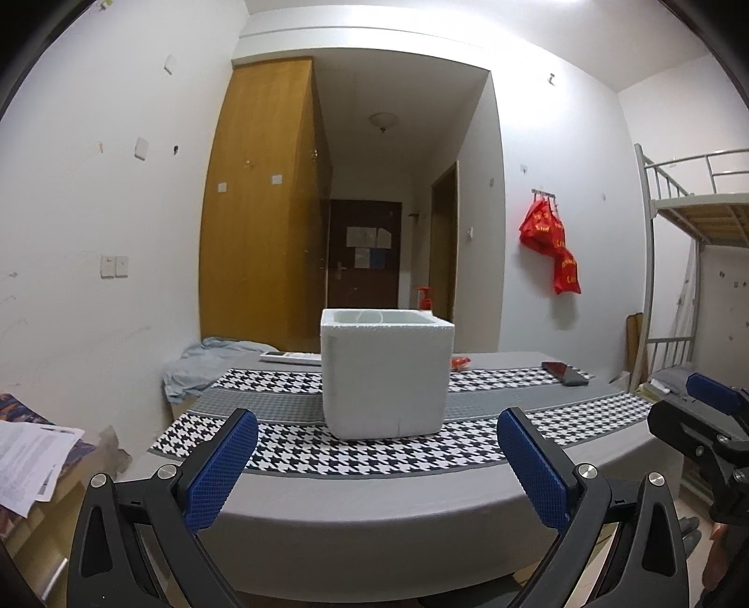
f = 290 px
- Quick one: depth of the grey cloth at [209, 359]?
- 133.1 centimeters
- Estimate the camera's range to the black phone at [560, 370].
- 63.5 centimeters
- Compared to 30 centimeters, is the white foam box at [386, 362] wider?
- No
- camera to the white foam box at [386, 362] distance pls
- 35.7 centimeters
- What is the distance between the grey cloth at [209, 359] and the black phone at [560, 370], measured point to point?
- 152.8 centimeters
